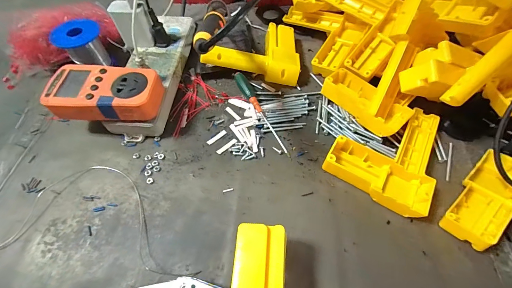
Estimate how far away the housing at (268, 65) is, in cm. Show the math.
Opposite edges: (200, 55), (297, 81)
Actual span across the view ≈ 15.9 cm
Span in the image = √((297 - 200)² + (81 - 55)²) = 100 px
Focal length ≈ 240 px
Depth = focal length × actual span / span in the image = 240 × 15.9 / 100 = 38.2 cm
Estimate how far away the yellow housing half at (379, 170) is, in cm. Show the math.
Opposite edges: (321, 165), (427, 165)
Actual span across the view ≈ 13.2 cm
Span in the image = 427 - 321 = 106 px
Depth = focal length × actual span / span in the image = 240 × 13.2 / 106 = 29.9 cm
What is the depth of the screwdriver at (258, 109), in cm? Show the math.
Opposite edges: (236, 73), (289, 156)
Actual span across the view ≈ 13.7 cm
Span in the image = √((289 - 236)² + (156 - 73)²) = 98 px
Depth = focal length × actual span / span in the image = 240 × 13.7 / 98 = 33.6 cm
